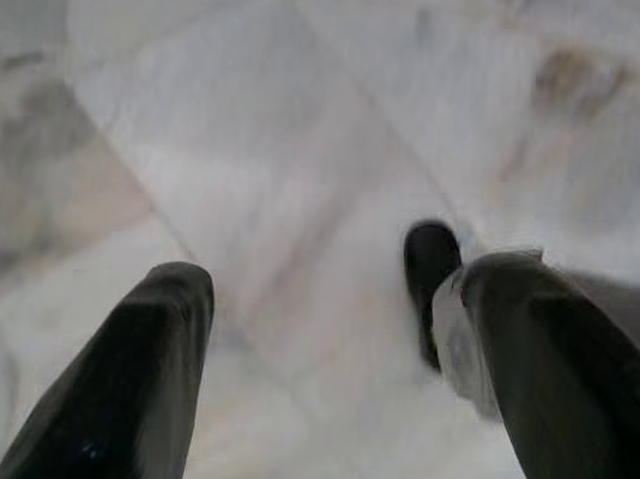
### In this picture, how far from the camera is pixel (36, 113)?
708 millimeters.

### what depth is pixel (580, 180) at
651 millimeters.

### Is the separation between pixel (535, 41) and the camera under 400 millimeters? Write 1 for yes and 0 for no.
0

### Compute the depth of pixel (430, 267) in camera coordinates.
630 millimeters.

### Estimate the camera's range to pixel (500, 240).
653 millimeters.

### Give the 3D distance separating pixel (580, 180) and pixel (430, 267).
234 millimeters.

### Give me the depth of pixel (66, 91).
702 millimeters.

